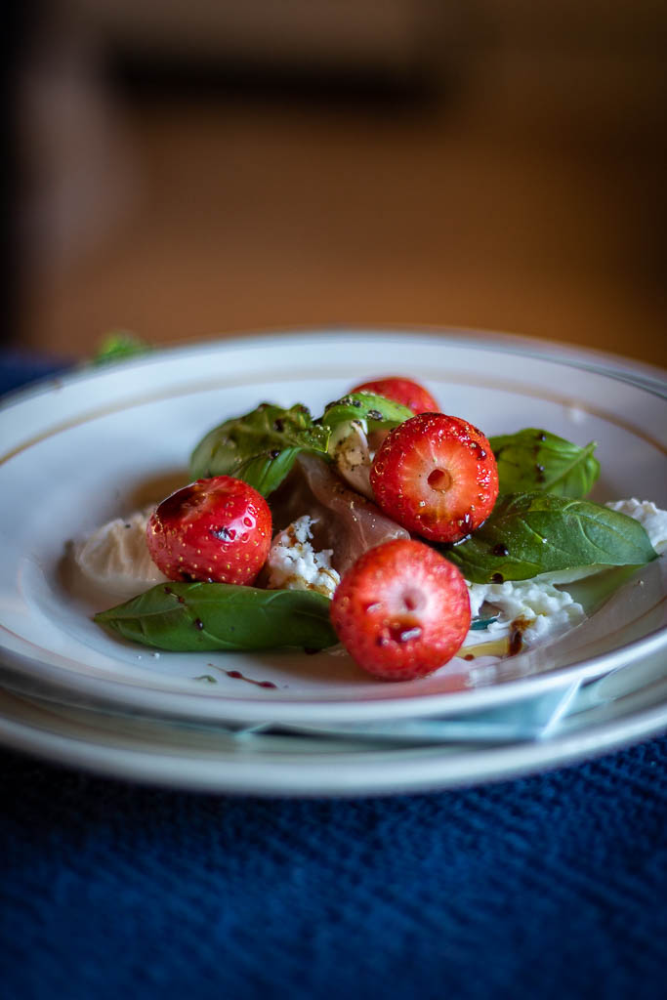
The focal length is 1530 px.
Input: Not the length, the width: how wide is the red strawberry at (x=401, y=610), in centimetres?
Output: 2.9 centimetres, roughly.
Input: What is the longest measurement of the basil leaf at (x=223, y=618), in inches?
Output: I'd say 2.1 inches.
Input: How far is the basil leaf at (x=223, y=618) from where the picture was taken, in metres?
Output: Roughly 0.343 metres from the viewpoint.
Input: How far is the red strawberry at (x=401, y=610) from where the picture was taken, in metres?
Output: Looks like 0.325 metres.
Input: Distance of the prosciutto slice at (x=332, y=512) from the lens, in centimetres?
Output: Somewhere near 37.9 centimetres.
